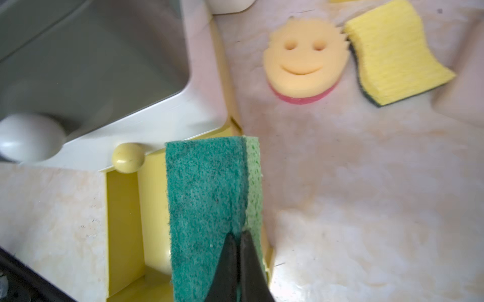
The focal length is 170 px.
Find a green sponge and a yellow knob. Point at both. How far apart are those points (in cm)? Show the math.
Green sponge: pixel (214, 175), depth ~ 10.1 cm
Yellow knob: pixel (128, 154), depth ~ 16.4 cm
Offset across the image ~ 9.1 cm
Depth offset = 16.4 - 10.1 = 6.3 cm
Total distance = sqrt(offset across the image**2 + depth offset**2) = sqrt(9.1**2 + 6.3**2) = 11.1 cm
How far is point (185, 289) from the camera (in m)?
0.107
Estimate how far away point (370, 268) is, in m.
0.178
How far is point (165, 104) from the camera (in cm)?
12.7
